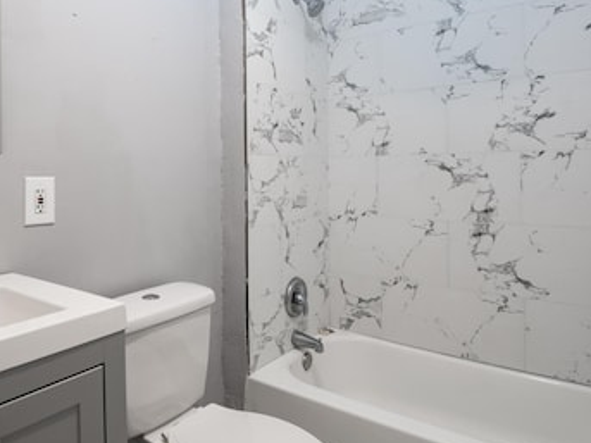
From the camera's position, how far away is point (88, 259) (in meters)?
1.41

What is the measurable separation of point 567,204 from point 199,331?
146 cm

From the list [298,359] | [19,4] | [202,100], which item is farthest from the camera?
[298,359]

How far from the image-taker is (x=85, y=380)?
91 cm

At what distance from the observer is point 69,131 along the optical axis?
1313mm

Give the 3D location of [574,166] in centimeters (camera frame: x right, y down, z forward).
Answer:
(103, -22, 188)

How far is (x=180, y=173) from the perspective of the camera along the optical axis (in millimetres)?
1704

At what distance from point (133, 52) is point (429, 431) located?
5.26 ft

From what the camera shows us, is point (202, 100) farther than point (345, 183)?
No

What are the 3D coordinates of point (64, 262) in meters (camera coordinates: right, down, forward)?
(-0.71, 0.12, 1.34)

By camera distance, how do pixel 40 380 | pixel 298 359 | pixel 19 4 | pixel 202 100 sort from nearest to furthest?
pixel 40 380
pixel 19 4
pixel 202 100
pixel 298 359

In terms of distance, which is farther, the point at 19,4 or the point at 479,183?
the point at 479,183

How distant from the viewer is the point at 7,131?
116 cm

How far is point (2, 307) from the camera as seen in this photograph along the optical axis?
107 centimetres

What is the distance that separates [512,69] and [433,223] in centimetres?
71

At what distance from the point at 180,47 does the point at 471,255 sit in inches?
58.2

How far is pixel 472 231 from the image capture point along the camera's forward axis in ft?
6.83

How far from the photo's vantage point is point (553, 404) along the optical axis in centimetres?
199

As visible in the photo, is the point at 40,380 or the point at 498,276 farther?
the point at 498,276

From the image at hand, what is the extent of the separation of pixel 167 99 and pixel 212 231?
57 cm

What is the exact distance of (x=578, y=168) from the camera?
6.15 ft

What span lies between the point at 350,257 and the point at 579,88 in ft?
3.82

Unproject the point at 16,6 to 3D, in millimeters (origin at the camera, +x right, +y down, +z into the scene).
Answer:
(-783, -603, 1141)
